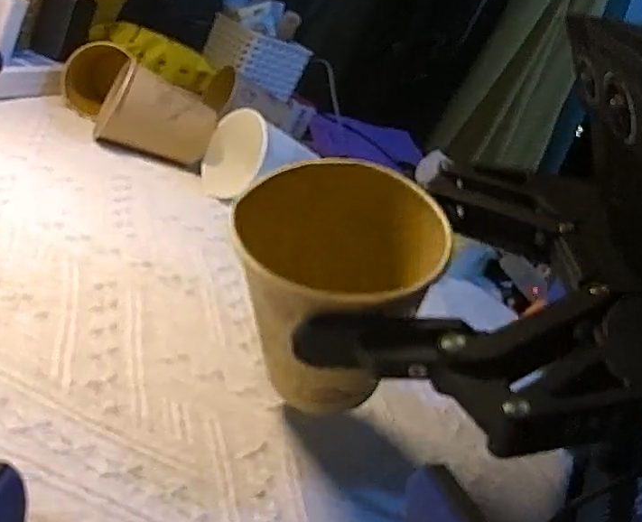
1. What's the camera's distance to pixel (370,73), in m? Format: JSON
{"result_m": 1.291}
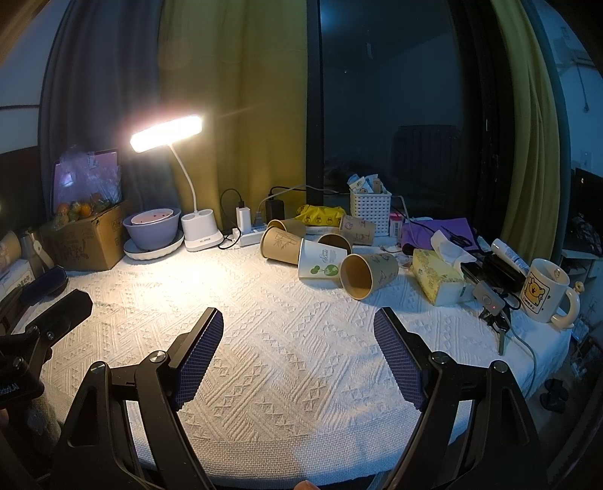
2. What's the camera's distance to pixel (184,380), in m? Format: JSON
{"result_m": 0.066}
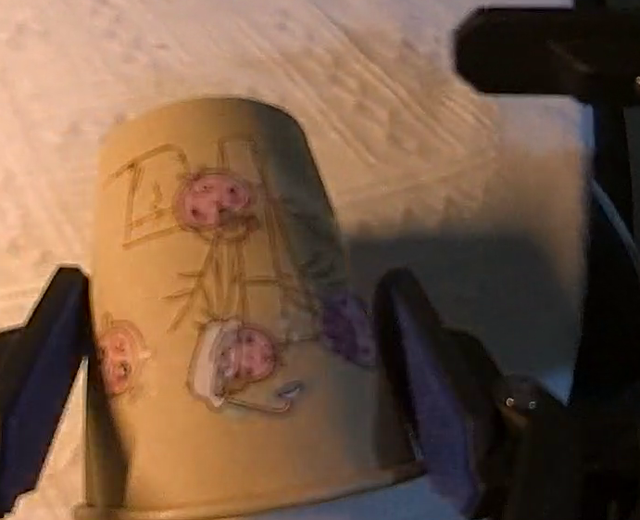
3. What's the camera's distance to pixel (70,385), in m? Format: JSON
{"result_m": 0.099}
